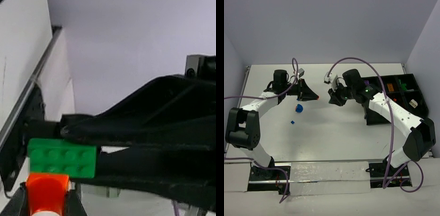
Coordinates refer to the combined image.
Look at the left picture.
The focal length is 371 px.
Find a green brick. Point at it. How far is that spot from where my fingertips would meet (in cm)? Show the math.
Where the fingertips would meet: pixel (48, 194), depth ≈ 14.9 cm
Green brick: pixel (62, 159), depth ≈ 17.7 cm
Forward = object depth - fingertip depth = 17.7 - 14.9 = 2.8 cm
Right of the fingertips ≈ 0.6 cm
Down from the fingertips ≈ -1.4 cm
Total distance = √(forward² + right² + down²) = √(2.8² + 0.6² + (-1.4)²) = 3.2 cm
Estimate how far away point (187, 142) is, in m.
0.171
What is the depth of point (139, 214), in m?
1.353
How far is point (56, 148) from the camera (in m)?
0.176
